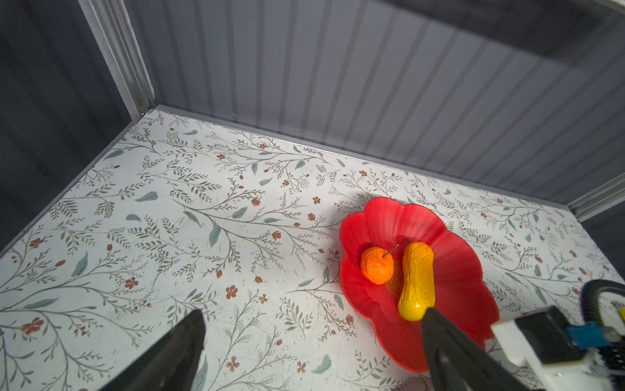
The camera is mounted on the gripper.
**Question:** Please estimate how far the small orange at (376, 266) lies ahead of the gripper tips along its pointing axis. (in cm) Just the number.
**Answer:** 18.6

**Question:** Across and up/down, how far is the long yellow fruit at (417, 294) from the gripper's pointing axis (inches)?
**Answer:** right: 6.0, then down: 6.8

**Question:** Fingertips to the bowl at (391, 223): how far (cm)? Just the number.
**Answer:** 34.8

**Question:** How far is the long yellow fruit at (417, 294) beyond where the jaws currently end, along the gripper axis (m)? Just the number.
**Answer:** 0.157

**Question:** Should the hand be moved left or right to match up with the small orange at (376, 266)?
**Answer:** right

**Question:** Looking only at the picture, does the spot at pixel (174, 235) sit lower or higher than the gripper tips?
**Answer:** higher

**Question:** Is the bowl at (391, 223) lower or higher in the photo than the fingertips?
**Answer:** higher

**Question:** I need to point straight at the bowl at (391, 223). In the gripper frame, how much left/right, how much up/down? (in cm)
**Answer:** right: 14.9, then down: 14.2

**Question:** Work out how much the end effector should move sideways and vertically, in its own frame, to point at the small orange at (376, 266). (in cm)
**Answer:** right: 9.7, then down: 15.1

